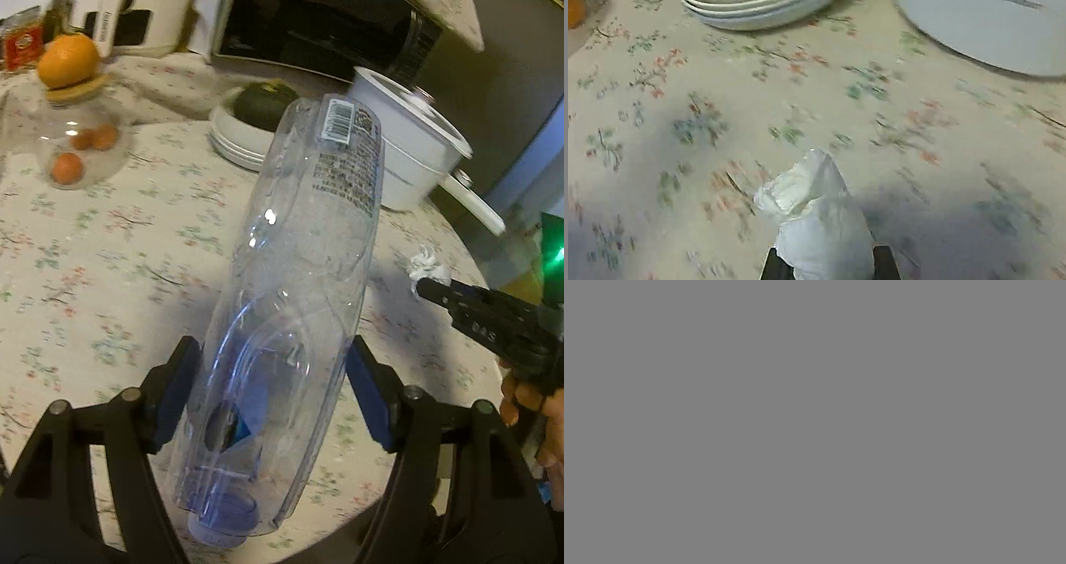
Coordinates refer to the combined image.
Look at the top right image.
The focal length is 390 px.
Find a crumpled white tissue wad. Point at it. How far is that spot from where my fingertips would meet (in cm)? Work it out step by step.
Where the fingertips would meet: at (833, 267), depth ~ 12.9 cm
Crumpled white tissue wad: at (822, 240), depth ~ 9.8 cm
Ahead = object depth - fingertip depth = 9.8 - 12.9 = -3.1 cm
Right of the fingertips ~ -0.3 cm
Down from the fingertips ~ -1.6 cm
Distance = sqrt(ahead**2 + right**2 + down**2) = sqrt((-3.1)**2 + (-0.3)**2 + (-1.6)**2) = 3.5 cm
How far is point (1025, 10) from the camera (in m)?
0.211
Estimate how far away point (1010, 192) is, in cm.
22.0
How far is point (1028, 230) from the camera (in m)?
0.206
